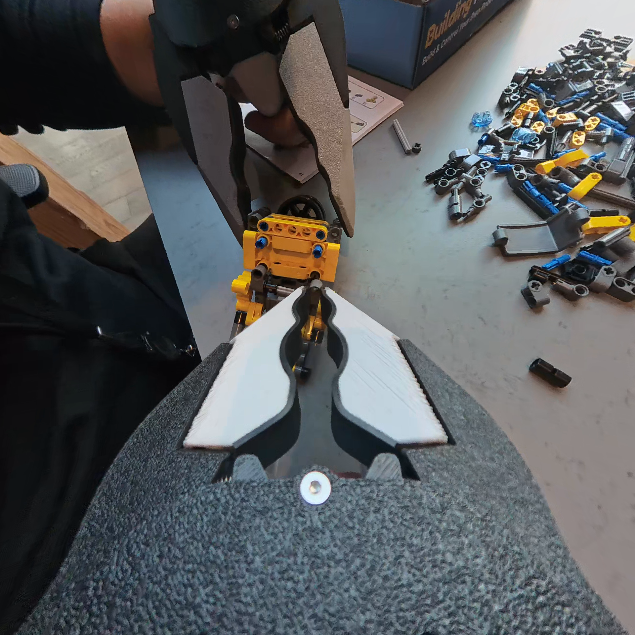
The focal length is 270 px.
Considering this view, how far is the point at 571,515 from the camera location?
0.410 ft

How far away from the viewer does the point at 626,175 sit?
0.595 feet

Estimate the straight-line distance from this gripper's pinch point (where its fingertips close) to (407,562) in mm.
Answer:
123

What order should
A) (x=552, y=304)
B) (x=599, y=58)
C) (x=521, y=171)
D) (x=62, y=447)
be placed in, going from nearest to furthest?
1. (x=62, y=447)
2. (x=552, y=304)
3. (x=521, y=171)
4. (x=599, y=58)

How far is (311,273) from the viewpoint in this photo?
0.158m

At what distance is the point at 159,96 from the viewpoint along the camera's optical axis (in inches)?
9.30

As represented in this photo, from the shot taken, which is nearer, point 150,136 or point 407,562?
point 407,562

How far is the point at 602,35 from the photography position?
24.2cm

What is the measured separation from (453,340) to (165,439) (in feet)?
0.510

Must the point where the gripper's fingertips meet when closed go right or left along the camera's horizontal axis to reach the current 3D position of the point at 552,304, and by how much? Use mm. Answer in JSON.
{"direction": "right", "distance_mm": 143}

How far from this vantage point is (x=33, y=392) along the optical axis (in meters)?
0.140

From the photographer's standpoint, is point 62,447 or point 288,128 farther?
point 288,128

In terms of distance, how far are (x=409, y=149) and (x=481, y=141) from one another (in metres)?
0.053

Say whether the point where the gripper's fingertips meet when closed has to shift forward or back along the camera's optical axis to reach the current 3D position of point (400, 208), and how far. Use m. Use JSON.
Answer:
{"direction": "forward", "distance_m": 0.051}

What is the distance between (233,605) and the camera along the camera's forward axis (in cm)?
3.8

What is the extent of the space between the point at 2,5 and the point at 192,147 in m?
0.214

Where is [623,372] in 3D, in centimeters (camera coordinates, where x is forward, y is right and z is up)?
(14.4, 16.5, -3.0)

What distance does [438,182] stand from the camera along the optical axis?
0.650 ft

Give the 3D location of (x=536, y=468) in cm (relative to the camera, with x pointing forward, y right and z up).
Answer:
(13.3, 11.0, -7.6)

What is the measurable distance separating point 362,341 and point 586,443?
0.449 feet

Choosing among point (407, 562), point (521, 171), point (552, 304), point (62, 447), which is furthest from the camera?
point (521, 171)

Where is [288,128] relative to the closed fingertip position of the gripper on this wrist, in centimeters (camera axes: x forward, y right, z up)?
(4.0, -2.1, 12.3)

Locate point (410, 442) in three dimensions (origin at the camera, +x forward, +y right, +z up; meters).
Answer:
(0.064, 0.022, -0.030)

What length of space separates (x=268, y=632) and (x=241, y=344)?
70mm

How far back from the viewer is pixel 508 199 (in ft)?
0.634

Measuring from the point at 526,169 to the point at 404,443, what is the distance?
0.785 ft

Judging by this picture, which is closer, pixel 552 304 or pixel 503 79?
pixel 552 304
